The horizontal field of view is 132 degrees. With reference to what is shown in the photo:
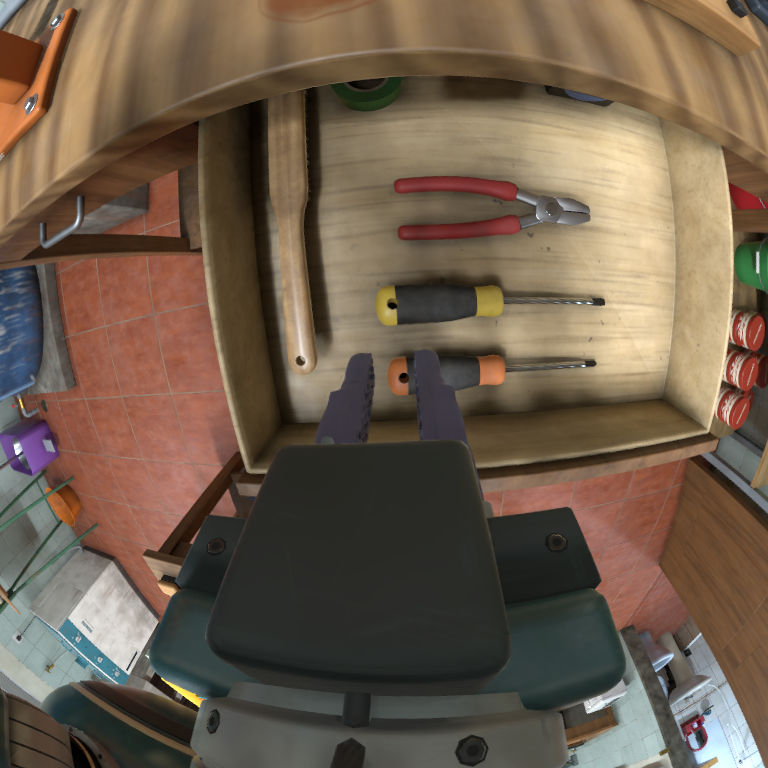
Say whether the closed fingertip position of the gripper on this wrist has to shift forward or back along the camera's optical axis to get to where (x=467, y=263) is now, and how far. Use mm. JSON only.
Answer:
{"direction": "forward", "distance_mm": 96}

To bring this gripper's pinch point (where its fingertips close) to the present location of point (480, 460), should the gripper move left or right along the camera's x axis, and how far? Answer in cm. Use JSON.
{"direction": "right", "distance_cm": 6.6}

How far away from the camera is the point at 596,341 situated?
0.278m

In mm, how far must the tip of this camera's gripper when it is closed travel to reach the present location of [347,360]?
136

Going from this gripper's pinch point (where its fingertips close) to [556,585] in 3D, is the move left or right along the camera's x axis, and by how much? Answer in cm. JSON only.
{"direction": "right", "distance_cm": 2.4}

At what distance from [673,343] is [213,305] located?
0.438 metres

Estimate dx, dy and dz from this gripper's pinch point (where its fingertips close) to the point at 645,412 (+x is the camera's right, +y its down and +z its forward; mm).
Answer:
(264, 38, 101)

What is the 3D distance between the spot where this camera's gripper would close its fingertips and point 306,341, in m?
0.110

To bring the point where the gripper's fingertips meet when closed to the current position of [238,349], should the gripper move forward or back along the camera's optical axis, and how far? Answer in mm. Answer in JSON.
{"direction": "forward", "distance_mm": 71}

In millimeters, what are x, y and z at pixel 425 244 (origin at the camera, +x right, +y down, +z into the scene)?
(35, -117, 261)

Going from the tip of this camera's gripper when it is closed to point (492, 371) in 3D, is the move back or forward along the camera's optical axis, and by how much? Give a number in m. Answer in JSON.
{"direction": "forward", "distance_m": 0.101}

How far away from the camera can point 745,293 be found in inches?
30.49

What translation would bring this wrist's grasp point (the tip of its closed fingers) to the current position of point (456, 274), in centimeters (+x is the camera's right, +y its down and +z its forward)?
(5.6, -8.4, 10.0)

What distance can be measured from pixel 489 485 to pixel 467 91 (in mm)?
334

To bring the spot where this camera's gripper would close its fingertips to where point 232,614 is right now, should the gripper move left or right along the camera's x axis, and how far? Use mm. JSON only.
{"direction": "left", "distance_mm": 21}

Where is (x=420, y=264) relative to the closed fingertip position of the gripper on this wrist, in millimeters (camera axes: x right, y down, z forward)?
(26, -92, 99)

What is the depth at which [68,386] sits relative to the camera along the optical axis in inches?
44.45

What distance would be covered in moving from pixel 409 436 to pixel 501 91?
0.330 metres

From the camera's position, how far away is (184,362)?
111.5 centimetres

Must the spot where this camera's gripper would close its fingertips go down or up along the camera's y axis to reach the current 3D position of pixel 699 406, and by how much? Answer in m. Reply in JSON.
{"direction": "down", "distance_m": 0.032}
